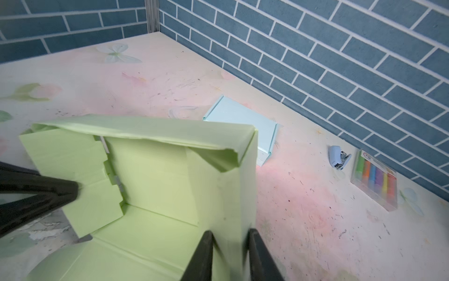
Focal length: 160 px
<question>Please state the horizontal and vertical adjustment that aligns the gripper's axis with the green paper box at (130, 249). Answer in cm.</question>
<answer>Move 9.1 cm to the left and 5.9 cm down.</answer>
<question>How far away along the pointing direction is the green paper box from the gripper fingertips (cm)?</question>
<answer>Estimated 3.1 cm.</answer>
